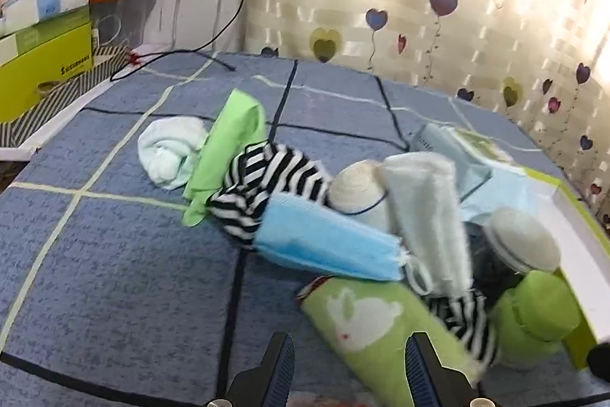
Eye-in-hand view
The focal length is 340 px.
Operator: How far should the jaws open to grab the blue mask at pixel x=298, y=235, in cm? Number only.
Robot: 2.9
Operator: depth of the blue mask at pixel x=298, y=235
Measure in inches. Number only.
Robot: 6.1
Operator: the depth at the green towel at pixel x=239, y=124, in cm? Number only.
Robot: 19.5
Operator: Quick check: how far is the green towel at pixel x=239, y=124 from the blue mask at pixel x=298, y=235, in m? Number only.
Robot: 0.093
